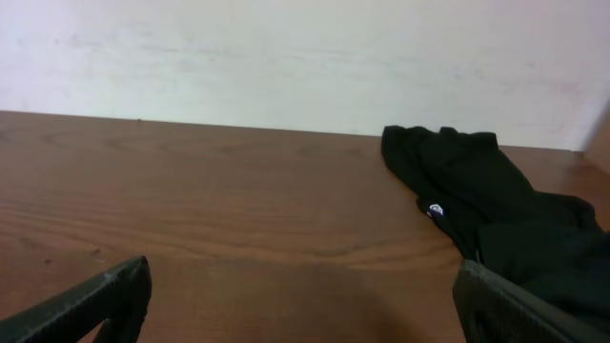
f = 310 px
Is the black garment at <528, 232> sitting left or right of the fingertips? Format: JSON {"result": "right"}
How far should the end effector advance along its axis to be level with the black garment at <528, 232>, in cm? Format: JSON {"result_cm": 21.3}
